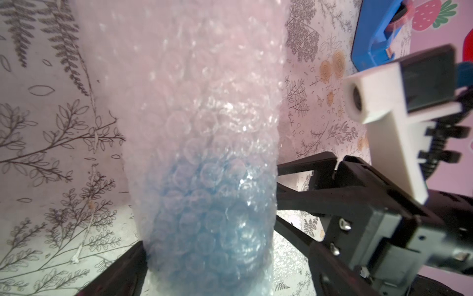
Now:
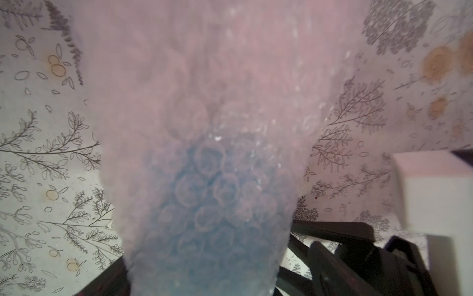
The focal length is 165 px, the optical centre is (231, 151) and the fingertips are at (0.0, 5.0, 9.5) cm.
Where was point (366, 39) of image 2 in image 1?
[291, 50]
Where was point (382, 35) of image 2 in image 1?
[298, 49]
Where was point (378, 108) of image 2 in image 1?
[304, 98]
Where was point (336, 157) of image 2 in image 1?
[287, 136]
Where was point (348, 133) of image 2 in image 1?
[291, 117]
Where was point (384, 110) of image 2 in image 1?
[307, 100]
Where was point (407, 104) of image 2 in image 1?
[317, 95]
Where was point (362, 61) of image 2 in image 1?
[291, 65]
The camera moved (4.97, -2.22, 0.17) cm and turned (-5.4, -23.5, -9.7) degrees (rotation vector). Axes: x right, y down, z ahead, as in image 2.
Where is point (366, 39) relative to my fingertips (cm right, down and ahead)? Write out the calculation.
Same point in image 1: (291, 50)
Lens distortion: small
Corrected for the turn = (291, 50) rotated by (5.4, 23.5, 9.7) degrees = (426, 11)
Parallax in x = 426 - 366 = 60 px
Pixels from centre = 426 - 231 = 195 px
Depth = (focal length * move right - pixels from centre * move ahead) / parallax = (165 * 4.97 - 195 * 0.17) / 60 = (820.05 - 33.15) / 60 = 786.9 / 60 = 13.1 cm
Right of the camera: about 10.7 cm
Down from the camera: about -8.3 cm
Offset = (right, down, depth) - fingertips = (10.7, -8.3, 13.1) - (0.0, 5.0, 9.5) = (10.7, -13.3, 3.6) cm
Would the fingertips close on that exact spot? no
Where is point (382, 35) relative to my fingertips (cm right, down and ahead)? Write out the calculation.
Same point in image 1: (298, 49)
Lens distortion: small
Corrected for the turn = (298, 49) rotated by (5.4, 23.5, 9.7) degrees = (440, 7)
Parallax in x = 440 - 382 = 58 px
Pixels from centre = 440 - 231 = 209 px
Depth = (focal length * move right - pixels from centre * move ahead) / parallax = (165 * 4.97 - 209 * 0.17) / 58 = (820.05 - 35.53) / 58 = 784.52 / 58 = 13.5 cm
Right of the camera: about 12.3 cm
Down from the camera: about -8.9 cm
Offset = (right, down, depth) - fingertips = (12.3, -8.9, 13.5) - (0.0, 5.0, 9.5) = (12.3, -13.9, 4.0) cm
Would the fingertips close on that exact spot? no
